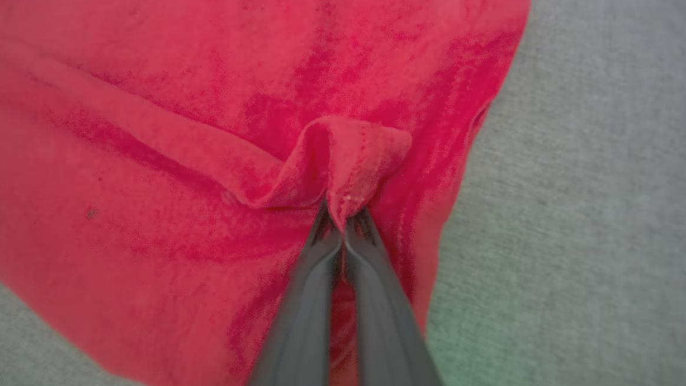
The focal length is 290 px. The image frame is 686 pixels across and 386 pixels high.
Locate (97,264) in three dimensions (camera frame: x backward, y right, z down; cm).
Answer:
(-9.5, -8.3, 2.4)

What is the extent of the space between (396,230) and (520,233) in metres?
0.043

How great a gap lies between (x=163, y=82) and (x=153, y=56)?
1.4 centimetres

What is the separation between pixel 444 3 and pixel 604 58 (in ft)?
0.235

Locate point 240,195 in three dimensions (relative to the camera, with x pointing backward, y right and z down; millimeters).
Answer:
(-95, -34, 1)

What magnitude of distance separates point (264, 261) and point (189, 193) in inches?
1.42

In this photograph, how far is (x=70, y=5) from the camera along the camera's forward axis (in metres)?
0.120

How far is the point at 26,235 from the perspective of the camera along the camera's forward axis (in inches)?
3.82

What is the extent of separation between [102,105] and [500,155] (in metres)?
0.149

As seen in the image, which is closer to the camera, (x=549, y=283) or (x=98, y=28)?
(x=549, y=283)

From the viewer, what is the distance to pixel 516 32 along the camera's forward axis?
11.2 cm

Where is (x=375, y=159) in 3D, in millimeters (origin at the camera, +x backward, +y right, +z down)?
(-89, 10, -10)

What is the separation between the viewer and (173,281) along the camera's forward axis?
0.094 m

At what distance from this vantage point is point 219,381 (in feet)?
0.287

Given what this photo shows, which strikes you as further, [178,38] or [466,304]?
[178,38]

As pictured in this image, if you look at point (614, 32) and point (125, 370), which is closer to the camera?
point (125, 370)

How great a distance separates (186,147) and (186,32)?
5.5cm

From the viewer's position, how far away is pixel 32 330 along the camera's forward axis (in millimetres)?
94

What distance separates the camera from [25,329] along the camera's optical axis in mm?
94

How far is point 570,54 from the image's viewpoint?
0.386 ft

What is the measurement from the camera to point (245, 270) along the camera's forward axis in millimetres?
94
